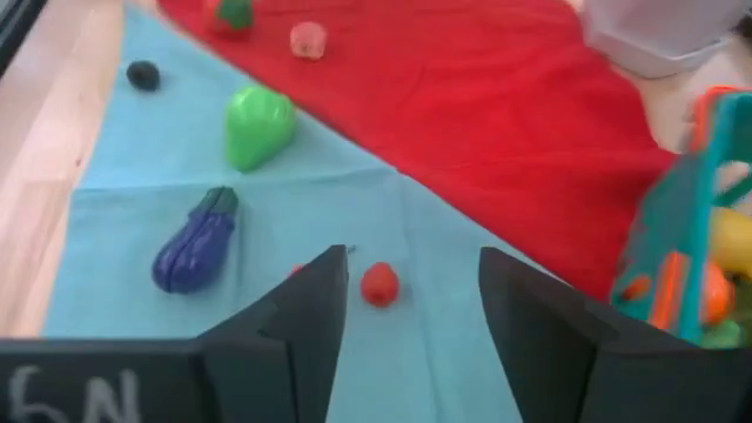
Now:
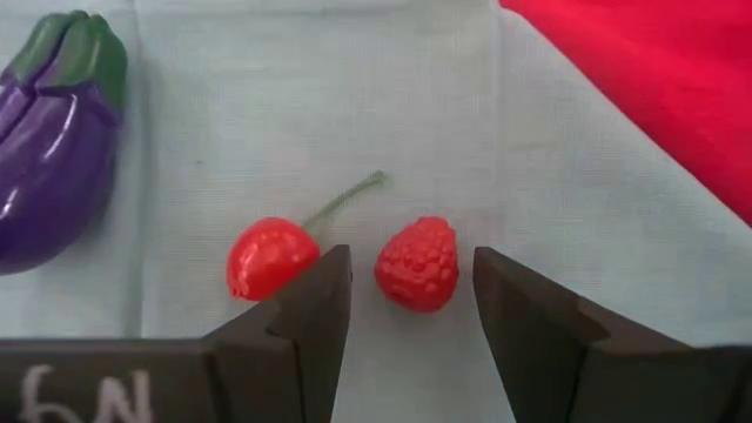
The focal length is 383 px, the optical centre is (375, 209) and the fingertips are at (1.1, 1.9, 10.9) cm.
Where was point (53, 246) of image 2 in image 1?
[200, 285]
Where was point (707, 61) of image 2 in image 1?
[500, 190]
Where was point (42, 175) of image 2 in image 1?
[202, 250]
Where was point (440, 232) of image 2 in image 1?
[386, 268]
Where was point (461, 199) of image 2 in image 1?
[392, 255]
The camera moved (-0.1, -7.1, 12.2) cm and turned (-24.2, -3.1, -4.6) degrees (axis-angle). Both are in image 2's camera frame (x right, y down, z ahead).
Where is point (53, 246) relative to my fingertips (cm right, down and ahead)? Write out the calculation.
In image 1: (200, 285)
Lens distortion: small
With the camera's turn undone = (200, 285) rotated by (24.2, 3.1, 4.6) degrees = (224, 107)
Disparity in x = 224 - 53 = 171 px
Pixels from centre = 224 - 375 = -151 px
Depth = (focal length * move right - pixels from centre * move ahead) / disparity = (383 * (-0.1) - (-151) * 12.2) / 171 = (-38.3 - (-1842.2)) / 171 = 1803.9 / 171 = 10.5 cm
Right of the camera ≈ -9.0 cm
Down from the camera ≈ 1.0 cm
From the fingertips = (right, down, depth) - fingertips = (-9.0, 1.0, 10.5) - (1.1, 1.9, 10.9) = (-10.1, -0.9, -0.4) cm
Between the fingers? no
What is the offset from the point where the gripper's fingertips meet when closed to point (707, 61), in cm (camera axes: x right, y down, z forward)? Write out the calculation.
In image 1: (500, 190)
Lens distortion: small
With the camera's turn undone = (500, 190) rotated by (24.2, 3.1, 4.6) degrees = (548, 25)
Disparity in x = 548 - 707 = -159 px
Pixels from centre = 548 - 375 = 173 px
Depth = (focal length * move right - pixels from centre * move ahead) / disparity = (383 * (-0.1) - 173 * 12.2) / (-159) = (-38.3 - 2110.6) / (-159) = -2148.9 / (-159) = 13.5 cm
Right of the camera ≈ 11.9 cm
Down from the camera ≈ -5.3 cm
From the fingertips = (right, down, depth) - fingertips = (11.9, -5.3, 13.5) - (1.1, 1.9, 10.9) = (10.8, -7.2, 2.6) cm
Between the fingers? no
